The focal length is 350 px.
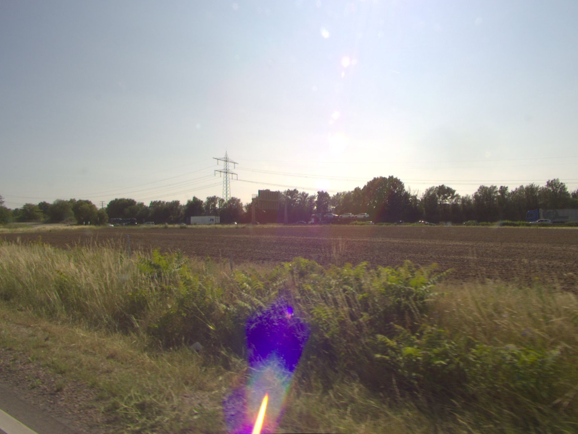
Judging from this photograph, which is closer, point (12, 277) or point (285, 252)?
point (12, 277)

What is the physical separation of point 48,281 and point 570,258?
17.0 m

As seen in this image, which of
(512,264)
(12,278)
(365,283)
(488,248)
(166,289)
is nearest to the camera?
(365,283)

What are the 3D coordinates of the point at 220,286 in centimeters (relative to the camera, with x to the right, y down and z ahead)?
(-128, 125, 672)

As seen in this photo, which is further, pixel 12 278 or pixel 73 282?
pixel 12 278

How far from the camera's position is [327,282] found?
5517 millimetres

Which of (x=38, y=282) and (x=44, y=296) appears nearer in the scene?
(x=44, y=296)

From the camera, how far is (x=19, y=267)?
365 inches

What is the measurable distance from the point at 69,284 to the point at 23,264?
3026 mm

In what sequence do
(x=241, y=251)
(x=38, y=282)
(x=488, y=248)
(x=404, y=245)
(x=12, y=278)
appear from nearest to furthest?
(x=38, y=282), (x=12, y=278), (x=241, y=251), (x=488, y=248), (x=404, y=245)

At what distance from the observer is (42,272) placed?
8.41 metres

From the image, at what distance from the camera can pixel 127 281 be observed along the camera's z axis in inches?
282

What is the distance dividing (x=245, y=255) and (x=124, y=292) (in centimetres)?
790

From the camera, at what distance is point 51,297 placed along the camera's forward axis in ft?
24.3

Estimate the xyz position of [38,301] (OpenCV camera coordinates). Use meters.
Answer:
(-5.08, 1.65, 7.39)

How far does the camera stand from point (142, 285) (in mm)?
6352

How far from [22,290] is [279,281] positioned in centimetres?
649

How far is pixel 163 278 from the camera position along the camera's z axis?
7.19 meters

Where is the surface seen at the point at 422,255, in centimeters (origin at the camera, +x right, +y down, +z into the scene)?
(546, 152, 1421)

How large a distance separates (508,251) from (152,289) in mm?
16373

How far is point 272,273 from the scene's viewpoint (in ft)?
22.9

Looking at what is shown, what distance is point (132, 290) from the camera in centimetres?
656

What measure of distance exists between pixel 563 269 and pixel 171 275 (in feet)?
37.3
